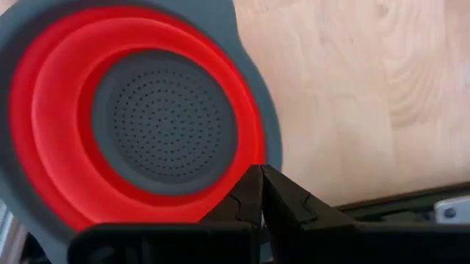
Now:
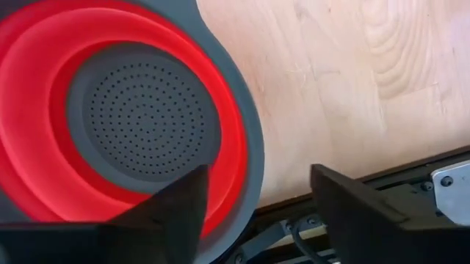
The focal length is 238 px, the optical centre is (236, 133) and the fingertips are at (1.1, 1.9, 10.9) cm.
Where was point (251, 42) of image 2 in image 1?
[275, 61]
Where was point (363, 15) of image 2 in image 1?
[383, 48]
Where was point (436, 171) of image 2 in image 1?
[440, 202]
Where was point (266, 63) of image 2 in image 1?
[287, 82]
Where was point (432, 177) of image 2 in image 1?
[436, 208]
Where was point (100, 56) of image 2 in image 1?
[129, 61]
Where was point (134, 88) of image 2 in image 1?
[158, 92]
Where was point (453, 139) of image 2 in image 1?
[457, 173]
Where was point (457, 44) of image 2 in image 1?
[468, 83]
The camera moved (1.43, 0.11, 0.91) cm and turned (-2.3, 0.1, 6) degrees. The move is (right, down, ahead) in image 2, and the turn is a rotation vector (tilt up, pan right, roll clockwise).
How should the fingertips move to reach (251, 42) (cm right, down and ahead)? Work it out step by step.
Match in image 1: (275, 61)
Lens distortion: small
Without the rotation = (275, 61) rotated by (2.3, -0.1, -6) degrees = (267, 47)
Shift in x = 267 - 251 = 16 px
Pixels from centre = 267 - 236 = 31 px
Depth = (focal length · move right - pixels from centre · move ahead) / shift = (238 · 1.43 - 31 · 0.91) / 16 = (340.34 - 28.21) / 16 = 312.13 / 16 = 19.5 cm
Right of the camera = (x - centre x) · depth / focal length = (251 - 236) · 19.5 / 238 = 1.2 cm
Down from the camera = (y - centre y) · depth / focal length = (42 - 133) · 19.5 / 238 = -7.5 cm
From the fingertips = (right, down, depth) - fingertips = (1.2, -7.5, 19.5) - (1.1, 1.9, 10.9) = (0.1, -9.4, 8.6) cm
Between the fingers? no
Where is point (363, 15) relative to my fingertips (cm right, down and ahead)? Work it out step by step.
Match in image 1: (383, 48)
Lens distortion: small
Without the rotation = (383, 48) rotated by (2.3, -0.1, -6) degrees = (375, 22)
Shift in x = 375 - 363 = 12 px
Pixels from centre = 375 - 236 = 139 px
Depth = (focal length · move right - pixels from centre · move ahead) / shift = (238 · 1.43 - 139 · 0.91) / 12 = (340.34 - 126.49) / 12 = 213.85 / 12 = 17.8 cm
Right of the camera ≈ 9.7 cm
Down from the camera ≈ -9.0 cm
From the fingertips = (right, down, depth) - fingertips = (9.7, -9.0, 17.8) - (1.1, 1.9, 10.9) = (8.6, -10.9, 6.9) cm
Between the fingers? no
